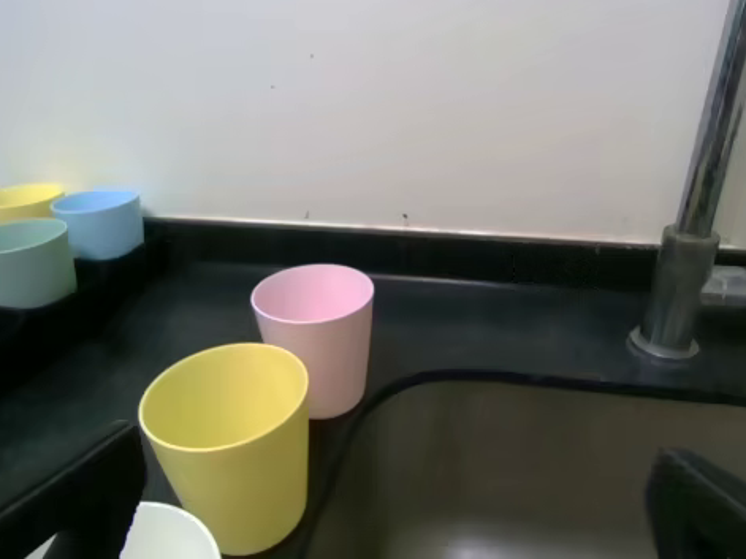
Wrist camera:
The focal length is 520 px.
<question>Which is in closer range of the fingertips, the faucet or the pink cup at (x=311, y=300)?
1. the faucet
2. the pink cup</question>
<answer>2</answer>
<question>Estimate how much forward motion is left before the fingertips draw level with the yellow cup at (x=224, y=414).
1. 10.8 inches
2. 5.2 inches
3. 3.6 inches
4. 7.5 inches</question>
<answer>2</answer>
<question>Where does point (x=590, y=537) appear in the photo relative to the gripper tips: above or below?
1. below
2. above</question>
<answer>1</answer>
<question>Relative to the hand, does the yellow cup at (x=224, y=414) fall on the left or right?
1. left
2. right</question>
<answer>1</answer>
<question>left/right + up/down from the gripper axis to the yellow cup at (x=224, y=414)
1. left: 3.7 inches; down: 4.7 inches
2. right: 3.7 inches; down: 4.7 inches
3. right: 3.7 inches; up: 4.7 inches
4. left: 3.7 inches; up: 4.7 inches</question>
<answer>1</answer>
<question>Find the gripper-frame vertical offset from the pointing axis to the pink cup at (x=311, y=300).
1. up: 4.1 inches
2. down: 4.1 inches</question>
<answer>2</answer>
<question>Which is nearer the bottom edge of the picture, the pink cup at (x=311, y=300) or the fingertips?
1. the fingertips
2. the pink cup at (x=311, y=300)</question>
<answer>1</answer>
